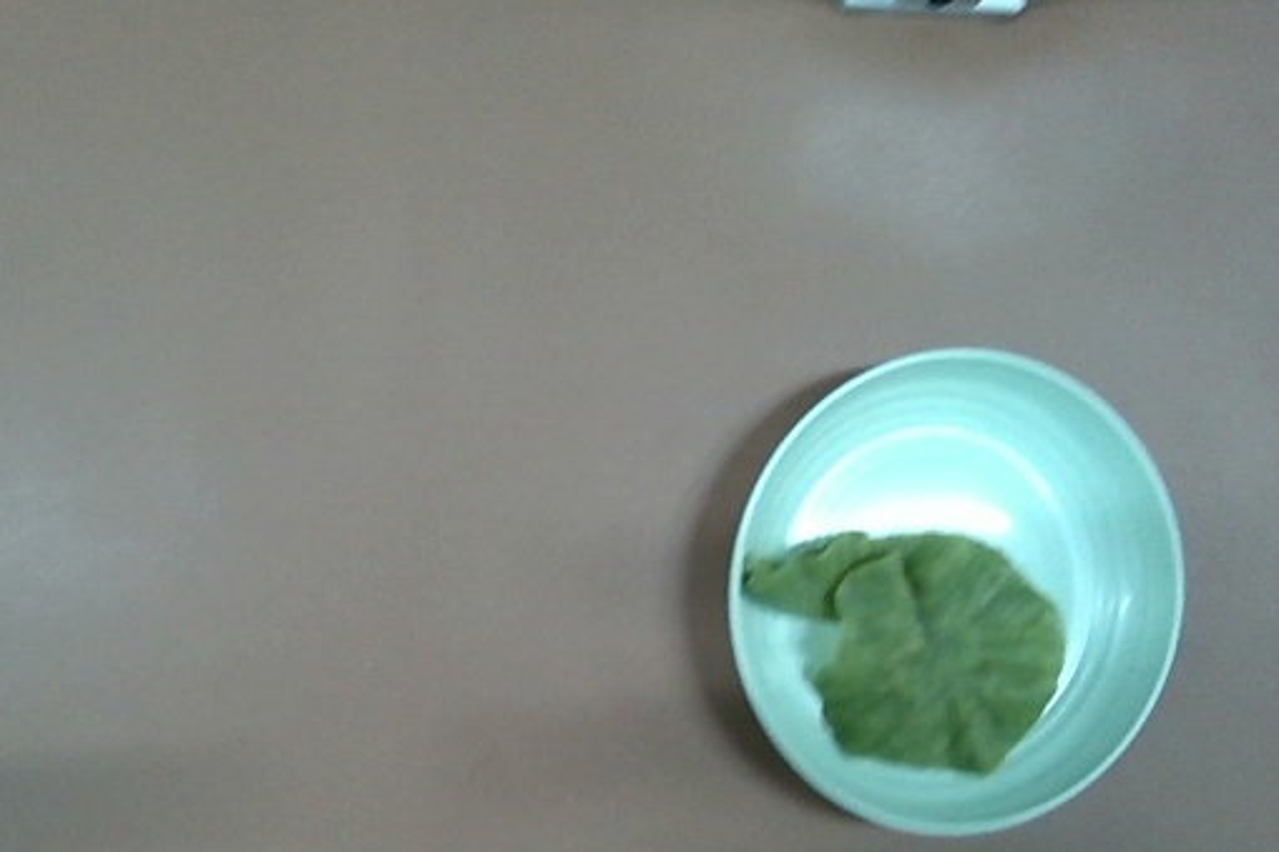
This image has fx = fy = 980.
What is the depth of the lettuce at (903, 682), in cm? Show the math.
Real size ≈ 9.8 cm
Endpoints: (903, 534), (903, 765)
Size in pixels = 765 - 534 = 231 px
Depth = focal length × real size / size in pixels = 980 × 9.8 / 231 = 41.6 cm
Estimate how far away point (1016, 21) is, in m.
0.42
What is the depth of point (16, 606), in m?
0.38
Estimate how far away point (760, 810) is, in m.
0.42
